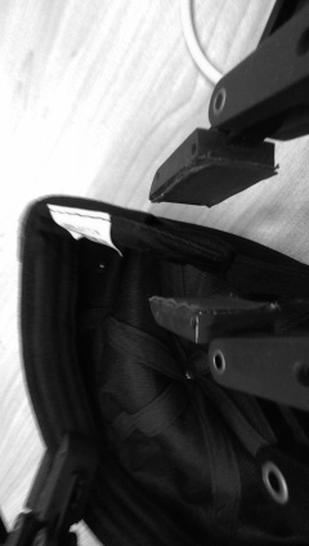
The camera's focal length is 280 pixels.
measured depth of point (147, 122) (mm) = 173
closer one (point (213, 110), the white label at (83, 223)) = point (213, 110)
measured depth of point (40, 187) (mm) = 235
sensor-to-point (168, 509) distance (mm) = 154
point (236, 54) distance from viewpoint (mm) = 140
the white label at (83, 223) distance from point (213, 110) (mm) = 56
